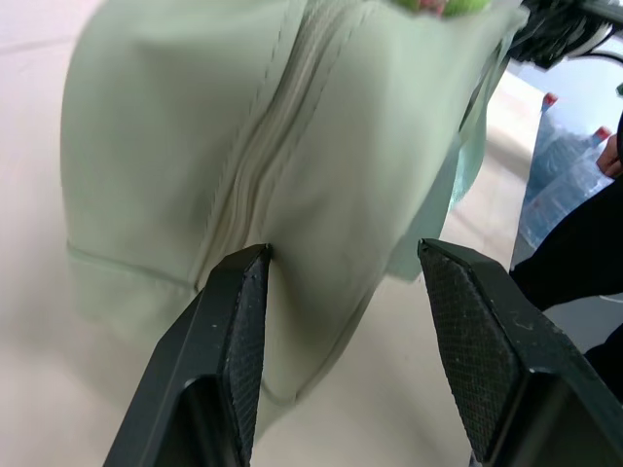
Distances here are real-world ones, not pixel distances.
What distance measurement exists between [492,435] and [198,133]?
84mm

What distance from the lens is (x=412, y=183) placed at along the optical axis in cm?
8.0

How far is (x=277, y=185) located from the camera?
91mm

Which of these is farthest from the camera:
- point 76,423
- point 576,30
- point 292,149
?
point 576,30

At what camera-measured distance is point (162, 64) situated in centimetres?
8.4

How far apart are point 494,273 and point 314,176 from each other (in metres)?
0.042

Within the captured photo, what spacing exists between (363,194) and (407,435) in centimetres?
15.5

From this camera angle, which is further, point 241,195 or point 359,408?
point 359,408

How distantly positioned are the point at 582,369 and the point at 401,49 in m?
0.068

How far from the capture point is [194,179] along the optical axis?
94 mm

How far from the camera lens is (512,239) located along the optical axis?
33.5 cm

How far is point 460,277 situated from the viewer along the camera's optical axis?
7.6 centimetres

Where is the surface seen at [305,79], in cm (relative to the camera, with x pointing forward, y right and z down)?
(8.2, -0.2, -3.3)

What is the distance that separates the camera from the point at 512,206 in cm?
37.0

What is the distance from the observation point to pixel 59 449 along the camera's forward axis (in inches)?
5.42

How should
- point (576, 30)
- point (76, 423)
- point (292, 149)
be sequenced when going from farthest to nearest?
point (576, 30) > point (76, 423) > point (292, 149)

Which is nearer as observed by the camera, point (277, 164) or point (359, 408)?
point (277, 164)

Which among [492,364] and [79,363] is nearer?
[492,364]

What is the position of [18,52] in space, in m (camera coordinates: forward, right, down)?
(0.255, -0.197, -0.123)

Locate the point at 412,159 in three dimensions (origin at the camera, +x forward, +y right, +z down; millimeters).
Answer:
(79, 20, -15)

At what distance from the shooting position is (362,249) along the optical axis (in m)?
0.084

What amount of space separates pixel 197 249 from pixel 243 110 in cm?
4.0
